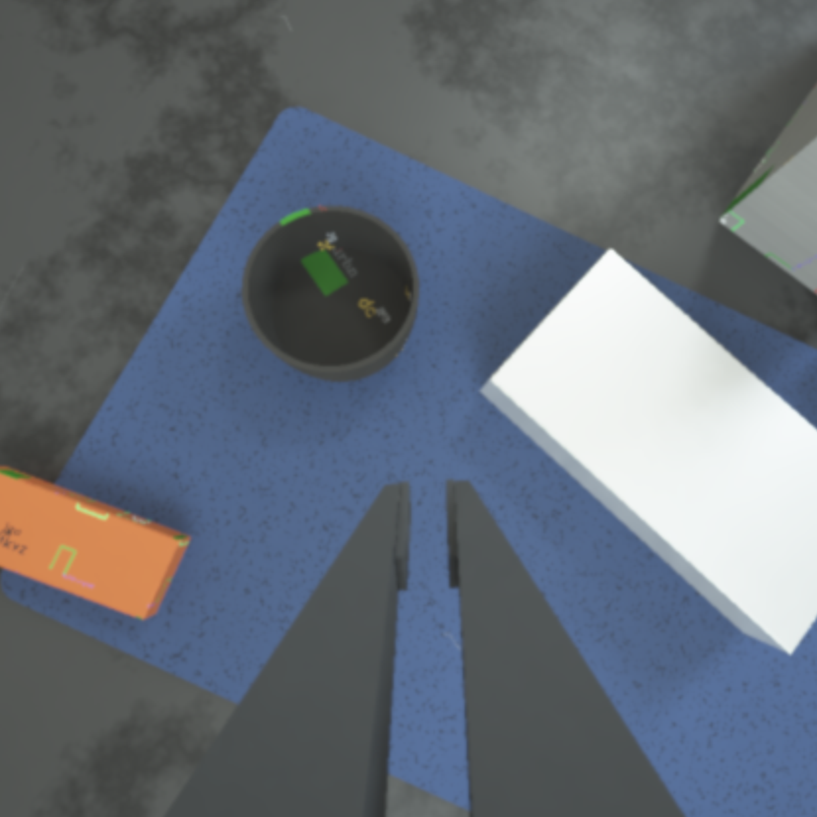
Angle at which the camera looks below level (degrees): 83°
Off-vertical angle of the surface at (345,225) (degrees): 2°
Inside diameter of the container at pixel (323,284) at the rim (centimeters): 7.0 centimetres
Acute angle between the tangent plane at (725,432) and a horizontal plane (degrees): 0°
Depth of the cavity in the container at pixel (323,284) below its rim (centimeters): 3.6 centimetres
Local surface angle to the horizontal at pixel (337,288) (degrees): 0°
